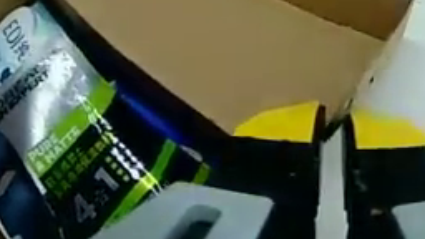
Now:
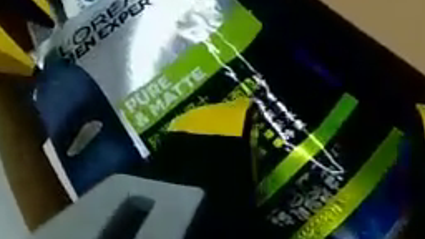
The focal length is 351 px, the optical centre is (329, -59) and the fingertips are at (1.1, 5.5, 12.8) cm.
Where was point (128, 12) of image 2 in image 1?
[28, 87]
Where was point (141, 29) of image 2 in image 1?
[37, 99]
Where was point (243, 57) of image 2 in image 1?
[102, 117]
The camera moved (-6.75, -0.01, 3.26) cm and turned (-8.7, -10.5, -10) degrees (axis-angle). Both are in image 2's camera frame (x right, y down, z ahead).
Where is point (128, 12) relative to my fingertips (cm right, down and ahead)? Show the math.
In image 1: (28, 87)
Lens distortion: too large to triangulate
Depth ≈ 15.2 cm
Right of the camera ≈ -10.1 cm
Down from the camera ≈ 3.6 cm
From the fingertips = (right, down, depth) - fingertips = (-10.1, 3.6, 15.2) - (1.1, 5.5, 12.8) = (-11.2, -1.9, 2.4) cm
Between the fingers? no
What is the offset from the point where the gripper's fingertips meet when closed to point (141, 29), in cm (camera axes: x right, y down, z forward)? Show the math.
In image 1: (37, 99)
Lens distortion: too large to triangulate
Depth ≈ 14.5 cm
Right of the camera ≈ -8.9 cm
Down from the camera ≈ 4.1 cm
From the fingertips = (right, down, depth) - fingertips = (-8.9, 4.1, 14.5) - (1.1, 5.5, 12.8) = (-10.0, -1.4, 1.7) cm
Between the fingers? no
